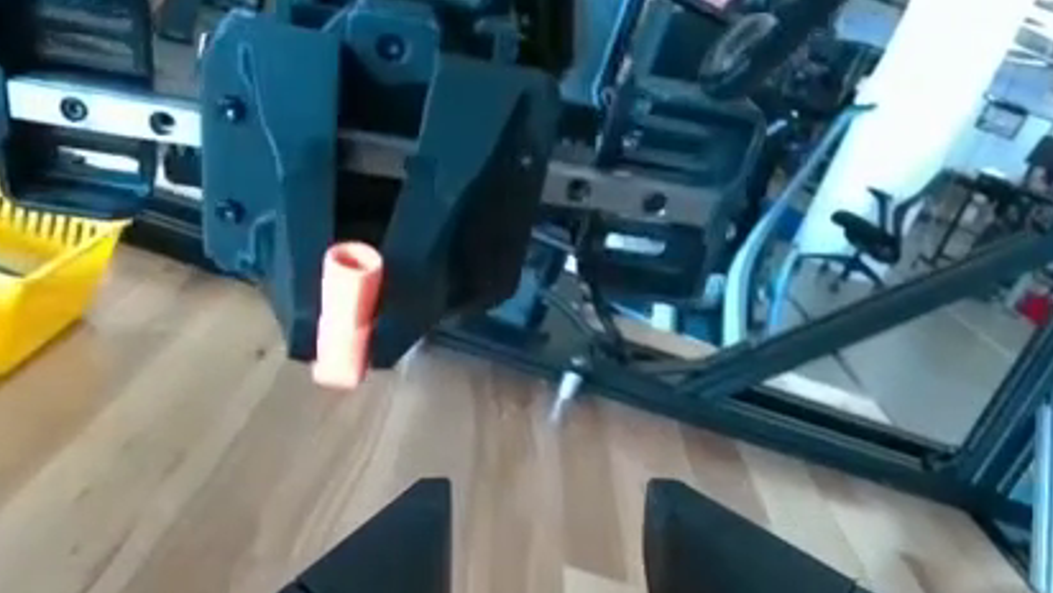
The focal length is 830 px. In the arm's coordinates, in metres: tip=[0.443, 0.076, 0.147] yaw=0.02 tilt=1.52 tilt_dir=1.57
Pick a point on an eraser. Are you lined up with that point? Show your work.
Eraser: pixel (346, 315)
Spot straight below the gripper: below the picture
Error right in the picture ≈ -0.038 m
Error up in the picture ≈ 0.056 m
Picture right, in the arm's axes = (cos(yaw), sin(yaw)) = (cos(0.02), sin(0.02)) = (1.000, 0.020)
Picture up, in the arm's axes = (-sin(yaw), cos(yaw)) = (-0.020, 1.000)
Move = error right · picture right + error up · picture up = -0.038 · (1.000, 0.020) + 0.056 · (-0.020, 1.000) = (-0.039, 0.055) m
New position = tip + move = (0.443, 0.076) + (-0.039, 0.055) = (0.404, 0.131) m
Length of the move = √((-0.039)² + 0.055²) = 0.067 m
Lined up (within 0.02 m)? 0.067 ≥ 0.02, so no
